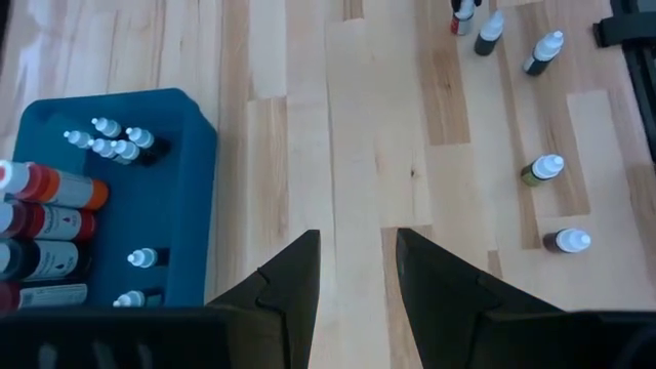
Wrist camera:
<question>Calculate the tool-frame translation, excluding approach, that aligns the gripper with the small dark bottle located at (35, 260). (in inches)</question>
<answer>left 10.7 in, then down 4.2 in</answer>
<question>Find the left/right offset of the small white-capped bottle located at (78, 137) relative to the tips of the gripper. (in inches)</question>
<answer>left 10.7 in</answer>
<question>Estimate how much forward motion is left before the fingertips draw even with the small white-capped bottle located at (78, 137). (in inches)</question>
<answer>9.4 in</answer>
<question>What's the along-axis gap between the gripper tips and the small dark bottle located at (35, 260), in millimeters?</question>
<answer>155 mm</answer>
